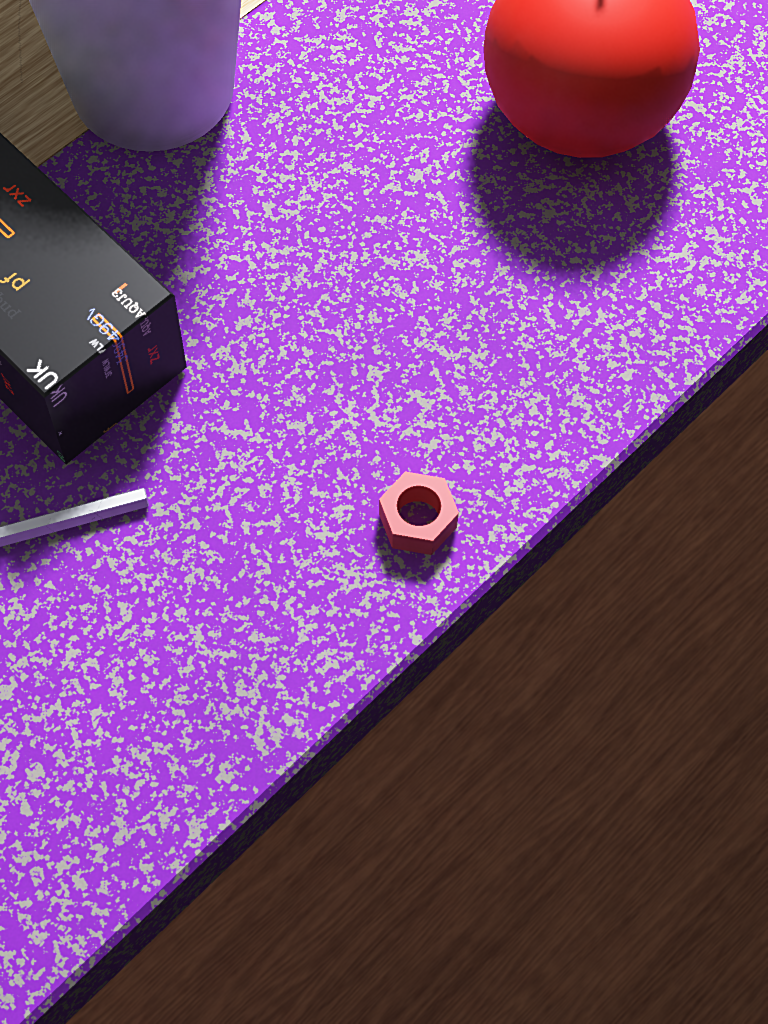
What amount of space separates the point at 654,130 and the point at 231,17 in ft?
0.420

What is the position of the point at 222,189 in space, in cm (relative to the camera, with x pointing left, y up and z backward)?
(4.9, 9.8, -55.5)

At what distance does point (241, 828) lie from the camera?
0.476 m

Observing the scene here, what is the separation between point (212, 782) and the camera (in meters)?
0.476

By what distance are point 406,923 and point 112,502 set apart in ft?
2.232

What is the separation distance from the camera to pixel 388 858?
45.05 inches

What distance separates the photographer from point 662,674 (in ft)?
3.932

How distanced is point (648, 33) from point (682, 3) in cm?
1.9

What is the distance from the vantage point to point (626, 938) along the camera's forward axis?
112.5 centimetres

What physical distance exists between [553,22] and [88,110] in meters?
0.142

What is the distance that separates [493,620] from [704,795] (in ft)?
0.585

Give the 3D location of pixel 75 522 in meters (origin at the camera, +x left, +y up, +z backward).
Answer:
(0.085, -0.003, -0.503)

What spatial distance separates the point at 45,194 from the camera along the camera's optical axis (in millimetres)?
503

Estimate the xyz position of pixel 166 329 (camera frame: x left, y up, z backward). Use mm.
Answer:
(60, 50, -501)

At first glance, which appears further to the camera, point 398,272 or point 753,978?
point 753,978

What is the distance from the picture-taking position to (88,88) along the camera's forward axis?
53.2 cm

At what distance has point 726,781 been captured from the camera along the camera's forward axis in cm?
116.9

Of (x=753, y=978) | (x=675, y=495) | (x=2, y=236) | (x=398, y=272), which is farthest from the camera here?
(x=675, y=495)

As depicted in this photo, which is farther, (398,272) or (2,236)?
(398,272)

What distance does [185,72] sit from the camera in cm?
52.4

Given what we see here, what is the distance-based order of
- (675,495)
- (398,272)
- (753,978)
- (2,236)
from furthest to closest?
(675,495) > (753,978) > (398,272) > (2,236)

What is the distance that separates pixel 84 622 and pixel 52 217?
0.112 meters
